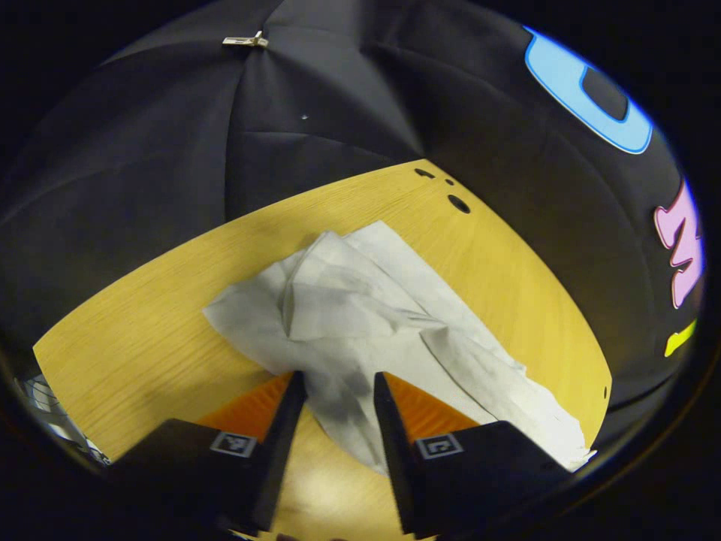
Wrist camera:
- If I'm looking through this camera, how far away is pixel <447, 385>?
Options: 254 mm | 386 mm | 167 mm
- 167 mm
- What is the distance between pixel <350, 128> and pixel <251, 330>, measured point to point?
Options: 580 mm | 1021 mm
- 580 mm
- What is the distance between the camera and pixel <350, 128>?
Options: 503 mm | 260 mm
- 503 mm
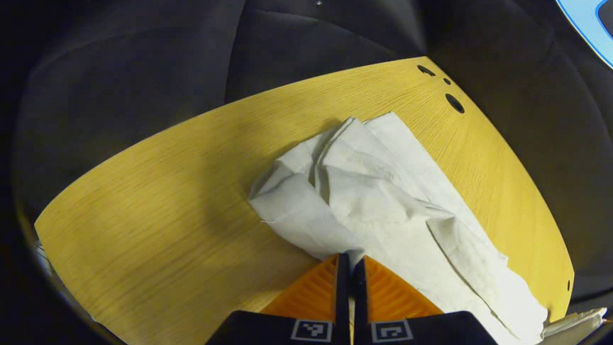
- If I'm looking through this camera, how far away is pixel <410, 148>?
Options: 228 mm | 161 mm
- 228 mm
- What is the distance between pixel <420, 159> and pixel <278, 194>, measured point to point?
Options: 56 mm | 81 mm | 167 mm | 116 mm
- 167 mm
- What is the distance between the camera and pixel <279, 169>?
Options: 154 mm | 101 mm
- 154 mm
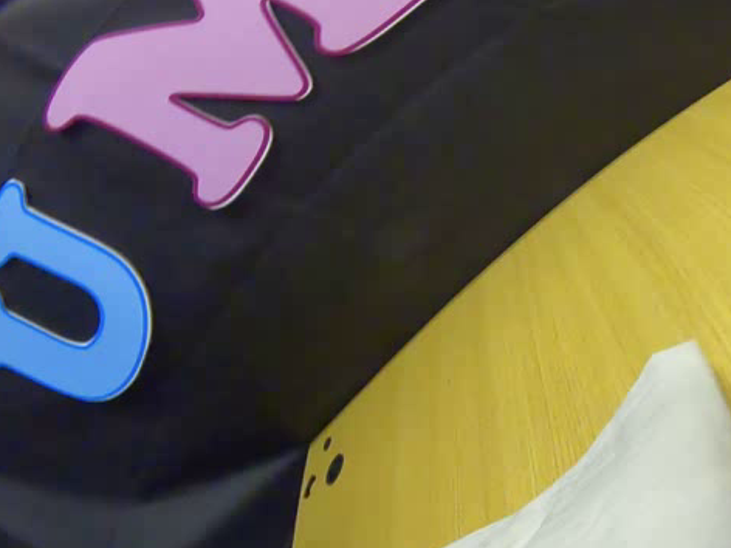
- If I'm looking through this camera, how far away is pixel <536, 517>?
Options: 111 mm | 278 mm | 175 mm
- 278 mm
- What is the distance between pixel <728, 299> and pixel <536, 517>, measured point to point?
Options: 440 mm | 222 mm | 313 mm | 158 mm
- 222 mm
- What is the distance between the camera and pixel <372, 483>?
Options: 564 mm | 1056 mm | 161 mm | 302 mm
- 564 mm
